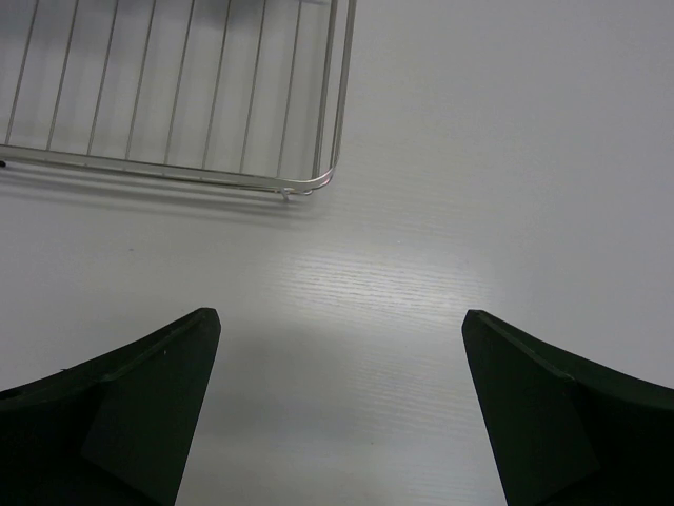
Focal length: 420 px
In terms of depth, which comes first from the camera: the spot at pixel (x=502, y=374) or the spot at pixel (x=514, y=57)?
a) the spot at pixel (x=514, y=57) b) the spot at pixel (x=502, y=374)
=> b
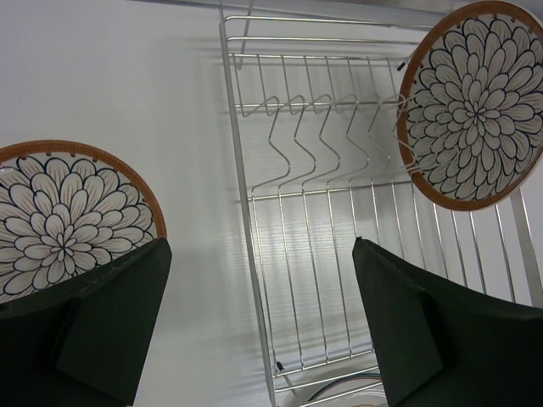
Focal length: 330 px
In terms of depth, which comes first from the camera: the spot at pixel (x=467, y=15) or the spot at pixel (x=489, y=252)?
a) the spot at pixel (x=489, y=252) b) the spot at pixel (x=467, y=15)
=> b
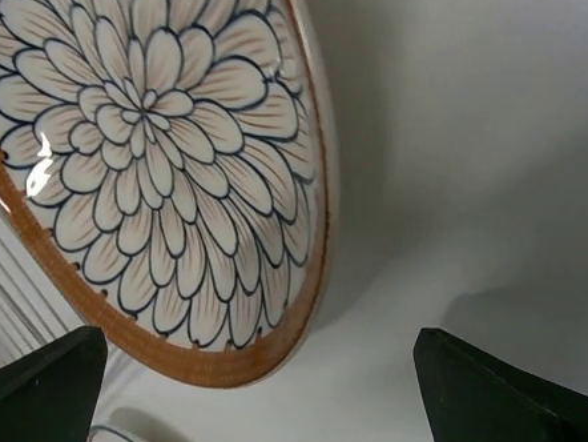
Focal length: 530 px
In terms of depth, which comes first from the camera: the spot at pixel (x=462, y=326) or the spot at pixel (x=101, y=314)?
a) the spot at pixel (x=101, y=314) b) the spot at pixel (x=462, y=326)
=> b
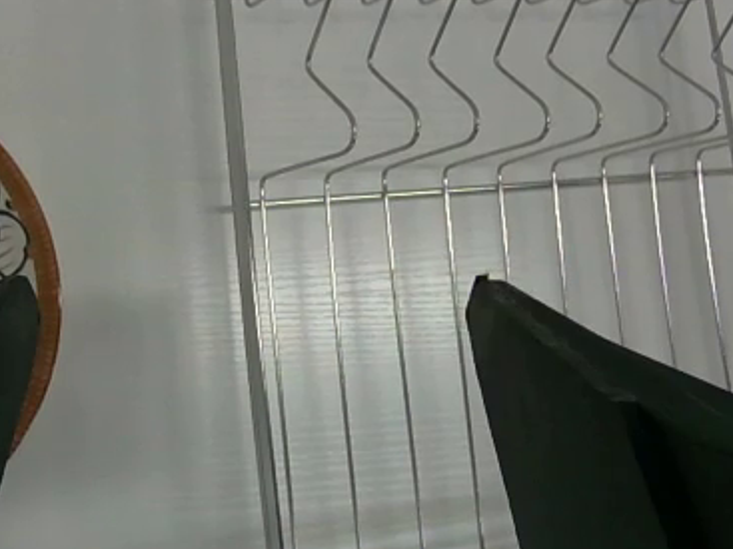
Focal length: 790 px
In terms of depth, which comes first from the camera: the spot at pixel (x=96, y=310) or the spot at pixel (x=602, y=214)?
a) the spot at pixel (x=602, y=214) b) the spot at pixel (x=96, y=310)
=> b
